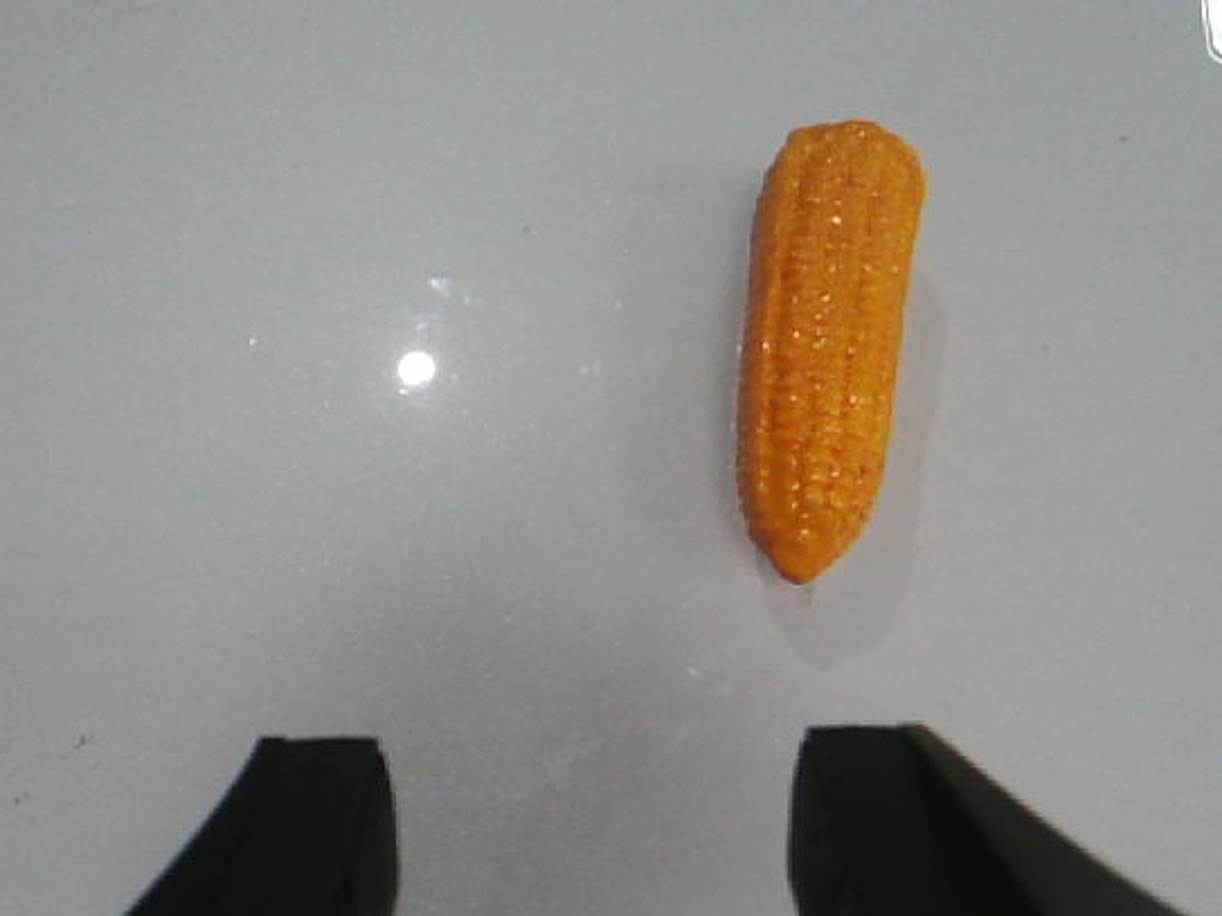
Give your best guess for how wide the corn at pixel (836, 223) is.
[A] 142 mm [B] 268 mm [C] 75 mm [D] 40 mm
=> D
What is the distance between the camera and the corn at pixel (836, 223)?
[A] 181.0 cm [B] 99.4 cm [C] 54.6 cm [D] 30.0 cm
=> D
